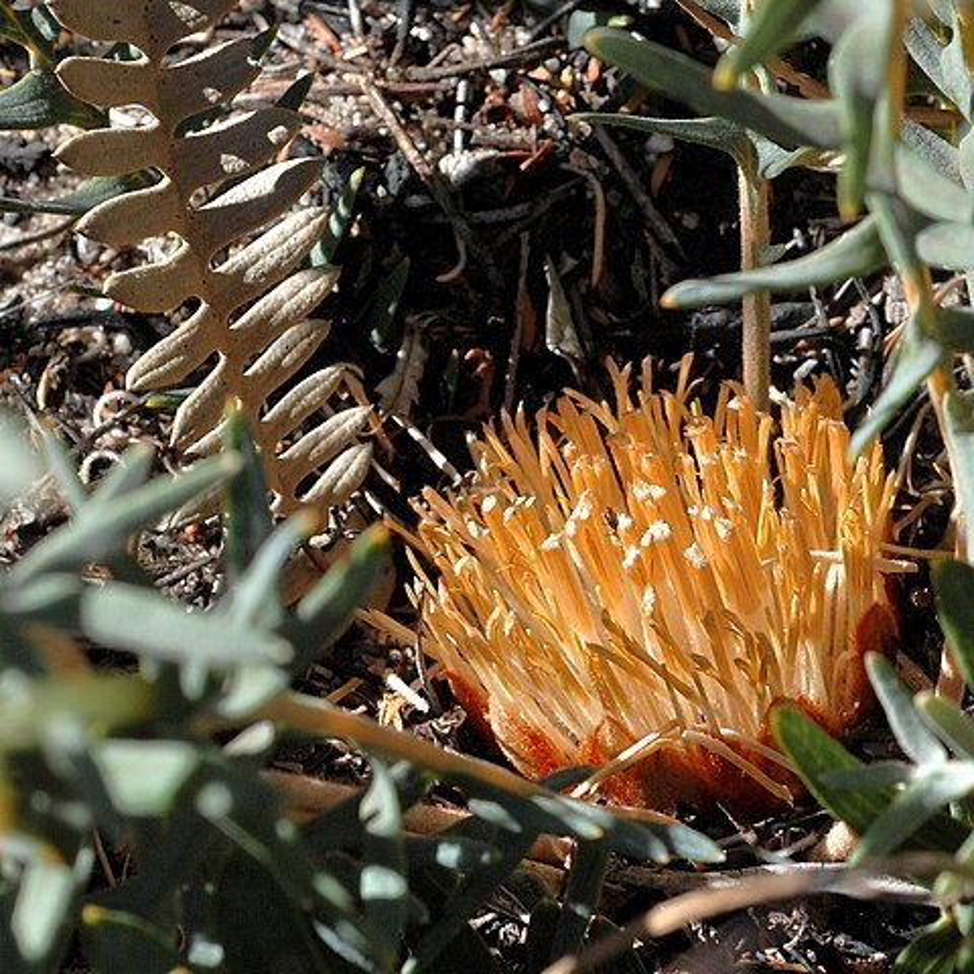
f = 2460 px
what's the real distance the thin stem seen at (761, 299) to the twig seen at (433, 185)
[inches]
2.3 in.
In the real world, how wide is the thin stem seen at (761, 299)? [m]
0.003 m.
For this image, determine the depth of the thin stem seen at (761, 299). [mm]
272 mm.
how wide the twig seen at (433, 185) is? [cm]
0.2 cm.
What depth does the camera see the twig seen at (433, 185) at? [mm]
313 mm.
